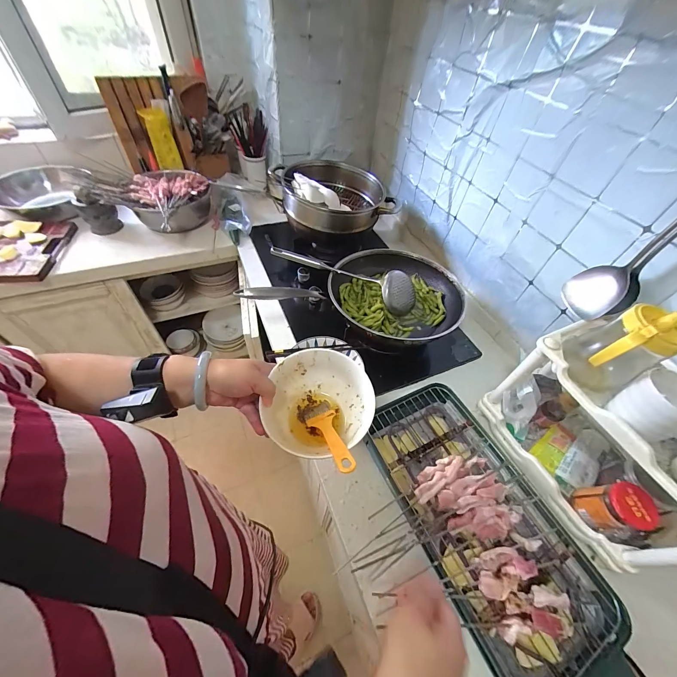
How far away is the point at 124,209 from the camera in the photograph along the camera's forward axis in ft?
3.44

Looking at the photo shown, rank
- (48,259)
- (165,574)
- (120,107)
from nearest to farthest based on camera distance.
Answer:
1. (165,574)
2. (48,259)
3. (120,107)

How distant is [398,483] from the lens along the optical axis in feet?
1.68

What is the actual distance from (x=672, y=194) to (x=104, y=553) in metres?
0.82

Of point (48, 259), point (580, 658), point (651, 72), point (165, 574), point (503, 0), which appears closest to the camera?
point (165, 574)

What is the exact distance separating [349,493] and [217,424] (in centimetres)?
93.6

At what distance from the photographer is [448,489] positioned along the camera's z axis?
1.621 feet

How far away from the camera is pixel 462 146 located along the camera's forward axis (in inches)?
30.52

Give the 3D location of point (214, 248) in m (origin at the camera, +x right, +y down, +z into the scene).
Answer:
(-0.439, -0.318, 1.037)

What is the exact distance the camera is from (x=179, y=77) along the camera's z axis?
3.898 ft

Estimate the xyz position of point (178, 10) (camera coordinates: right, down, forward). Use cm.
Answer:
(-62.7, -128.8, 115.4)

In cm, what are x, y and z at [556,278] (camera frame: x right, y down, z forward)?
(48.8, -13.5, 65.8)

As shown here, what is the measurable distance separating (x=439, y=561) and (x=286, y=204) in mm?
920

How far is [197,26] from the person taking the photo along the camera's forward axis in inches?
45.07

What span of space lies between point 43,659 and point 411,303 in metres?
0.76

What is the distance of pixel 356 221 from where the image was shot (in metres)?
0.85

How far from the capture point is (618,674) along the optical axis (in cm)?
39.7

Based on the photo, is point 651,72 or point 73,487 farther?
point 651,72

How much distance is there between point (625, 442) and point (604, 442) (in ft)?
0.81

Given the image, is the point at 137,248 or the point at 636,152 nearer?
the point at 636,152

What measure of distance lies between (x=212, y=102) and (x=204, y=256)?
0.62m

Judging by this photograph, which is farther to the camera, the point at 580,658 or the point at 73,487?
the point at 580,658

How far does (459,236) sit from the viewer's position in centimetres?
88.0
